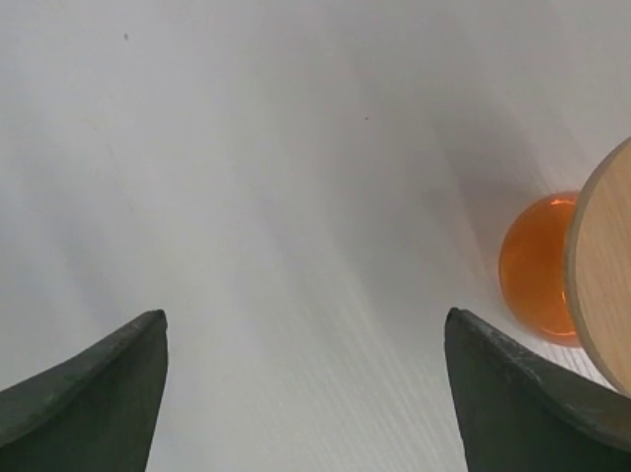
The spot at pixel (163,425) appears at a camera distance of 33.3cm.
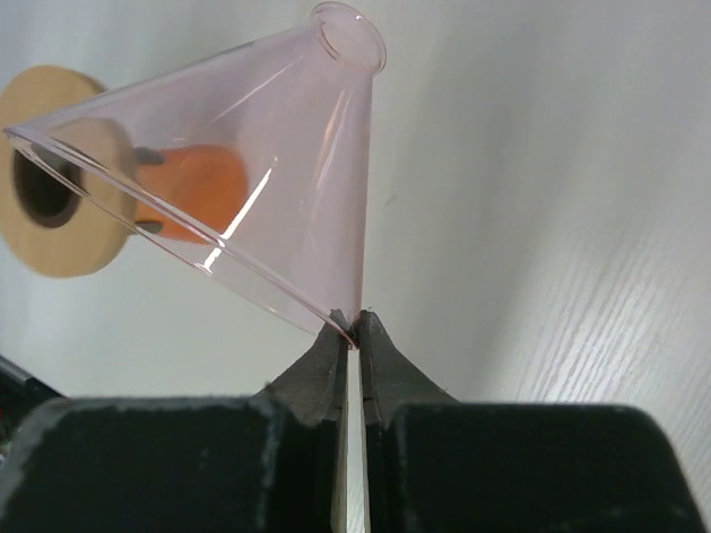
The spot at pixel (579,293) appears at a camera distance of 27.7cm.
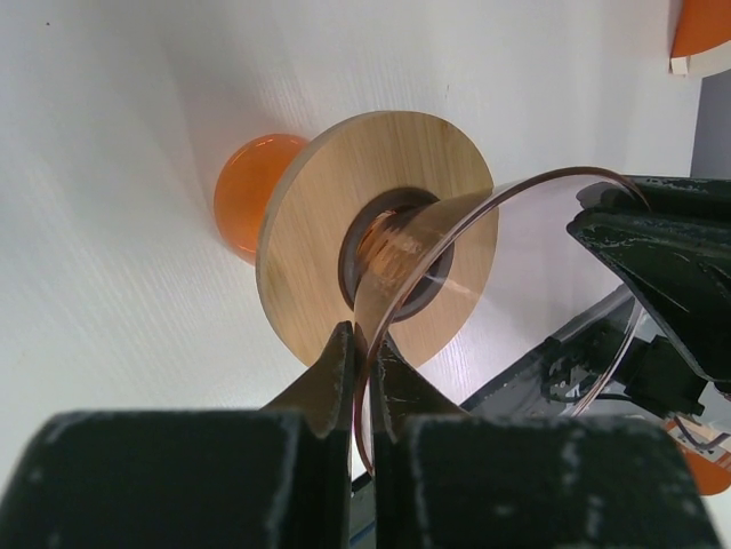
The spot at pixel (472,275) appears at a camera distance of 19.4cm.
